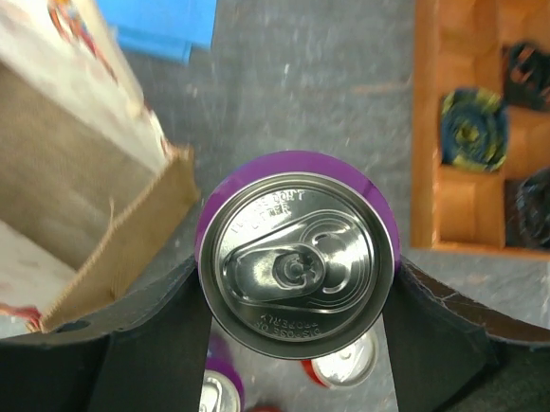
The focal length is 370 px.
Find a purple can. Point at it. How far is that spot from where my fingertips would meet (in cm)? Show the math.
Where the fingertips would meet: at (298, 259), depth ≈ 14.9 cm
Purple can: at (298, 247), depth ≈ 11.6 cm
Ahead = object depth - fingertip depth = 11.6 - 14.9 = -3.3 cm
Right of the fingertips ≈ 0.0 cm
Down from the fingertips ≈ -0.8 cm
Distance = √(ahead² + right² + down²) = √((-3.3)² + 0.0² + (-0.8)²) = 3.4 cm
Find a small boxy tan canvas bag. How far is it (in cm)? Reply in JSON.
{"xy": [98, 190], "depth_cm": 34.9}
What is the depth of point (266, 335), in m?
0.12
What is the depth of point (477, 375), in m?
0.07
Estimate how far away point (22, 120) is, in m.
0.34
